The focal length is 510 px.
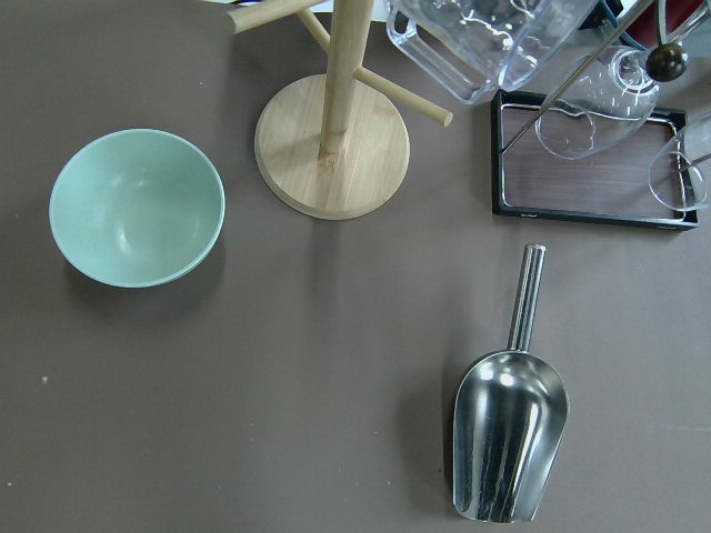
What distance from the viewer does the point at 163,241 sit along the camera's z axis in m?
0.453

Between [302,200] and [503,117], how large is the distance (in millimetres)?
229

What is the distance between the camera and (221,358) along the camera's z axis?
0.447 m

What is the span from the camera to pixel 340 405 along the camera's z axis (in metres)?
0.449

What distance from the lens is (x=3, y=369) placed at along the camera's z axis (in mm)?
423

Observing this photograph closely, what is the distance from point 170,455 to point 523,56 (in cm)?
39.0

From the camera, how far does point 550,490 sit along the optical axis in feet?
1.485

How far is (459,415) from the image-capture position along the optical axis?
0.434 meters

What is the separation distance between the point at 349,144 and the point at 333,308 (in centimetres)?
15.9

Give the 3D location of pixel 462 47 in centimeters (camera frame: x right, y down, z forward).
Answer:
(4.8, -9.9, 23.3)

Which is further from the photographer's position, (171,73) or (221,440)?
(171,73)

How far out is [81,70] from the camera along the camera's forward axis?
0.494 metres

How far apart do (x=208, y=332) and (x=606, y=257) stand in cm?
39.1

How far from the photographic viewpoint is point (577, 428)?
0.469 meters

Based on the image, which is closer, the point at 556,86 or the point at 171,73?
the point at 171,73

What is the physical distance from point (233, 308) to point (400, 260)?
0.525 ft

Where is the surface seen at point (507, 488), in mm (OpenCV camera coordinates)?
(124, 185, 424)

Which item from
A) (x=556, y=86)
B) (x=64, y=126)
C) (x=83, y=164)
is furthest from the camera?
(x=556, y=86)

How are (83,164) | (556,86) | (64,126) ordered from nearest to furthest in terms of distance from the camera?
(83,164) → (64,126) → (556,86)

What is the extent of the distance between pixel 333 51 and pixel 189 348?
27.0 centimetres

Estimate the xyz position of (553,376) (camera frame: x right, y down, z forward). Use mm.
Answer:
(165, 94, 430)

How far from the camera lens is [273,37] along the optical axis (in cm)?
52.9

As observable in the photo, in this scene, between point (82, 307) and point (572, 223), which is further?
point (572, 223)
